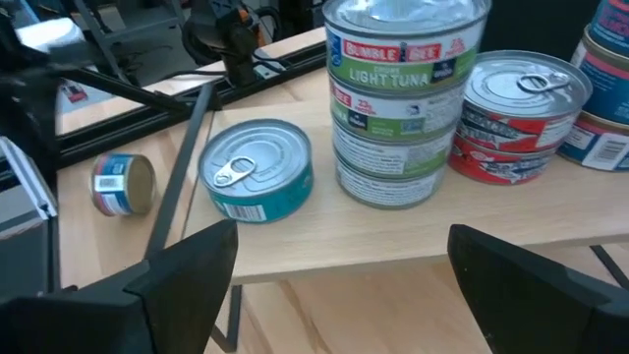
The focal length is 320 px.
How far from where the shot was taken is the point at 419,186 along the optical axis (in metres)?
0.212

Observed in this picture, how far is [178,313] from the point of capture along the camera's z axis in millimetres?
69

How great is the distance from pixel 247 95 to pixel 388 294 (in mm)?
449

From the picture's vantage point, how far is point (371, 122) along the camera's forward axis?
0.178 meters

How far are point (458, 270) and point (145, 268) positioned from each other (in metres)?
0.087

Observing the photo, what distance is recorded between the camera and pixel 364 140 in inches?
7.45

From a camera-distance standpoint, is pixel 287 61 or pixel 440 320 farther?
pixel 287 61

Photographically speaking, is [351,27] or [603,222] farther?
[603,222]

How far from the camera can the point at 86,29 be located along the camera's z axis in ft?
6.948

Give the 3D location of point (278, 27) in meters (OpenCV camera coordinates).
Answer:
(-0.265, -1.085, 2.256)

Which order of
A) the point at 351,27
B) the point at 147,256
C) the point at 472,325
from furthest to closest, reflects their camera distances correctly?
the point at 472,325 > the point at 147,256 > the point at 351,27

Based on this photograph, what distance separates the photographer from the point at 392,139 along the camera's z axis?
0.181m

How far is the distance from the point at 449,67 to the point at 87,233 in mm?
477

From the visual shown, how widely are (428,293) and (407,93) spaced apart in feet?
0.819

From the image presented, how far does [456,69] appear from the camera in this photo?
15.6 centimetres

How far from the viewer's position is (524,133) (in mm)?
200

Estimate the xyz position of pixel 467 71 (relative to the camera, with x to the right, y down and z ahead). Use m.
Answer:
(0.078, -0.056, 0.163)

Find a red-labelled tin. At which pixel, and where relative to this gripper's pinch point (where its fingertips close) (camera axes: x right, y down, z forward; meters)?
(516,118), offset (0.113, -0.056, 0.085)
